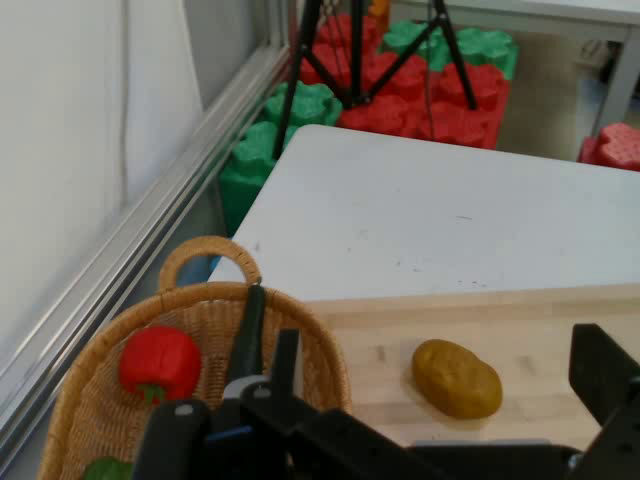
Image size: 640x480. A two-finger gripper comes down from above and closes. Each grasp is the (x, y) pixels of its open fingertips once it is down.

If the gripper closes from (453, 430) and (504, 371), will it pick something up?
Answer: Yes

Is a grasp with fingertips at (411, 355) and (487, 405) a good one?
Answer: No

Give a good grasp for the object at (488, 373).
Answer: [[446, 424], [491, 364]]

